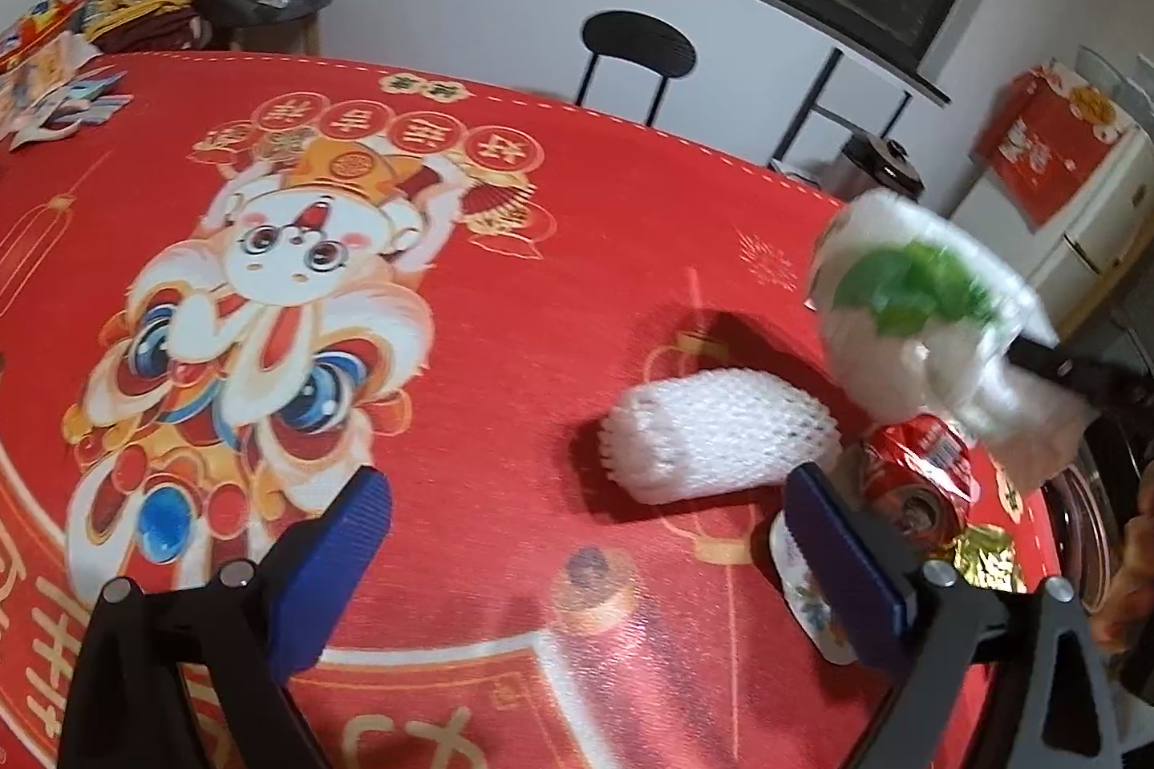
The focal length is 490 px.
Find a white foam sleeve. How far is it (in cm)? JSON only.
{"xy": [712, 433], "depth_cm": 21.5}
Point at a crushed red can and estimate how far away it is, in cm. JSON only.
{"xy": [917, 476], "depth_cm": 22.9}
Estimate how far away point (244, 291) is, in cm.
24.5
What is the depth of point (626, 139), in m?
0.501
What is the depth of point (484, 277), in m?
0.311
